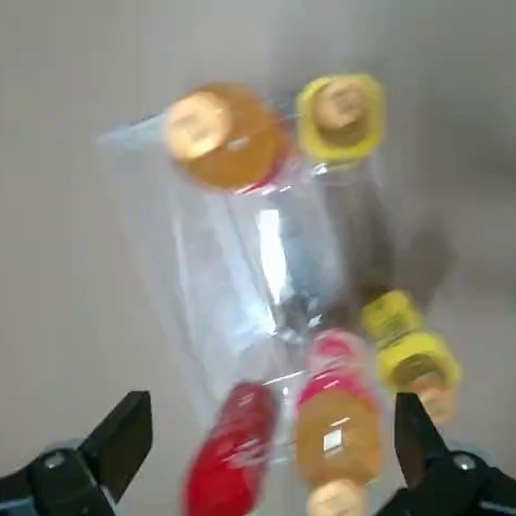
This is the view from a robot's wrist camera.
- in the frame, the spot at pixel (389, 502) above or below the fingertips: below
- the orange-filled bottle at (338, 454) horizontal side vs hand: right
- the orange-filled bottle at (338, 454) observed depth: 26.8 cm
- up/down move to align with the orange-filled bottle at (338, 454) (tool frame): down by 8.6 cm
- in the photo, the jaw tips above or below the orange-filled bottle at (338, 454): above
